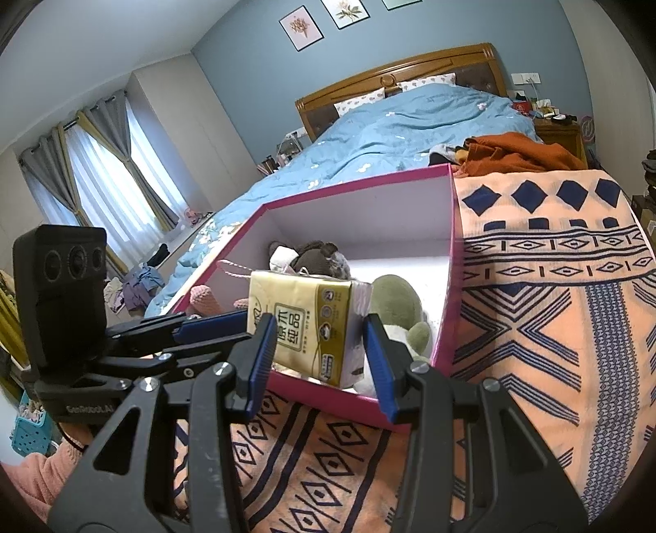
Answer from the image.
distance from camera to pixel (340,248): 39 centimetres
farther-by pixel (261,141) vs the tissue pack at (306,324): 248 centimetres
which nearer pixel (214,71) or the green plush: the green plush
orange garment in view: yes
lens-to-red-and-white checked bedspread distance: no red-and-white checked bedspread in view
shallower of pixel (408,380) and pixel (251,284): pixel (408,380)
